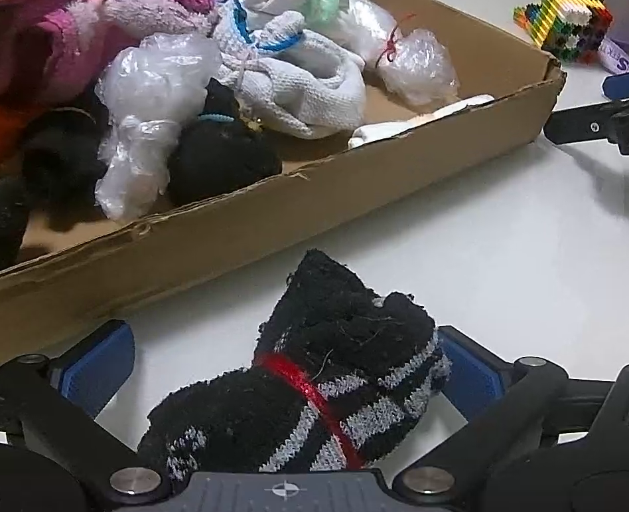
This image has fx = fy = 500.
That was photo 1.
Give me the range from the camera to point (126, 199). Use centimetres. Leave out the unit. 16.2
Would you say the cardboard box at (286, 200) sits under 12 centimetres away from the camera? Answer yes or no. No.
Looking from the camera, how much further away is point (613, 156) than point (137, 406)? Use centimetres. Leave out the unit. 11.2
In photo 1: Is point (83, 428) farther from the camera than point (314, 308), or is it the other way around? point (314, 308)
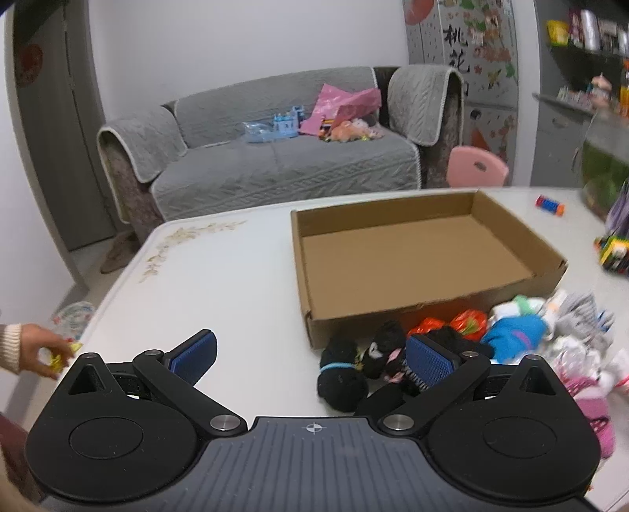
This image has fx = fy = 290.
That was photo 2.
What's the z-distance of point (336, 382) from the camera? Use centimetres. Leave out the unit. 20.7
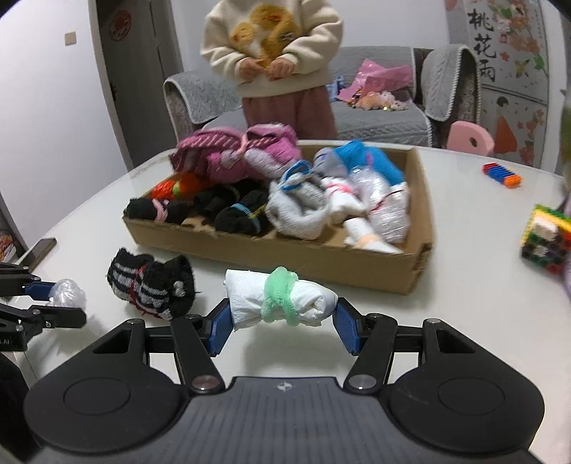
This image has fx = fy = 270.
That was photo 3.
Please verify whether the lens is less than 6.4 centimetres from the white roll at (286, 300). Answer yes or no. No.
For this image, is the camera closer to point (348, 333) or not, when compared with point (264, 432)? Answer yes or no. No.
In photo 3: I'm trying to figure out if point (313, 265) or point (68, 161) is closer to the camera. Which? point (313, 265)
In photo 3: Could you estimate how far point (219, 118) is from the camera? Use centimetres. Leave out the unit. 137.9
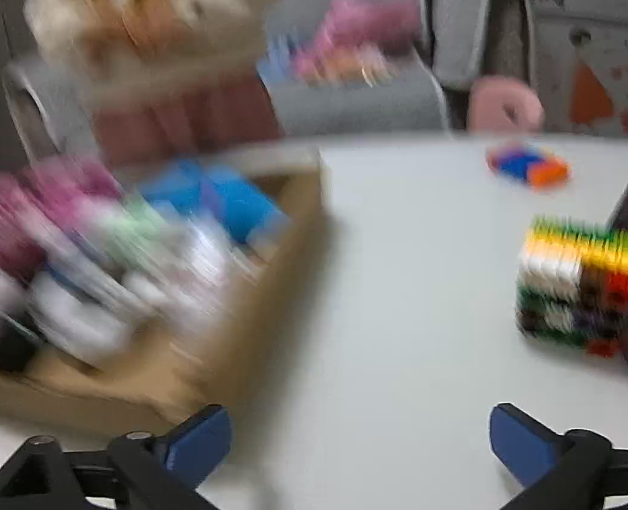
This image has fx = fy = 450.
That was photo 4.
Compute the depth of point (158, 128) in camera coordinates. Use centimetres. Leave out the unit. 53.8
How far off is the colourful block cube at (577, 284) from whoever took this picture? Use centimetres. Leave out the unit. 15.8
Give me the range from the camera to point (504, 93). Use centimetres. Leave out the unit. 67.0
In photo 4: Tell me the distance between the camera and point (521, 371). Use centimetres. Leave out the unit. 18.4
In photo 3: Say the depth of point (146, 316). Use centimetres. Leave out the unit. 20.8
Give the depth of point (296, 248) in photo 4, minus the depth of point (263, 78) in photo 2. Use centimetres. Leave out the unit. -108.4
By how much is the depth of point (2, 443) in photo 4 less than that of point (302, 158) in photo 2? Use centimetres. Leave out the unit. 90.7
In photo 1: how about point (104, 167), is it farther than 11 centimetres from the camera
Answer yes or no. Yes.
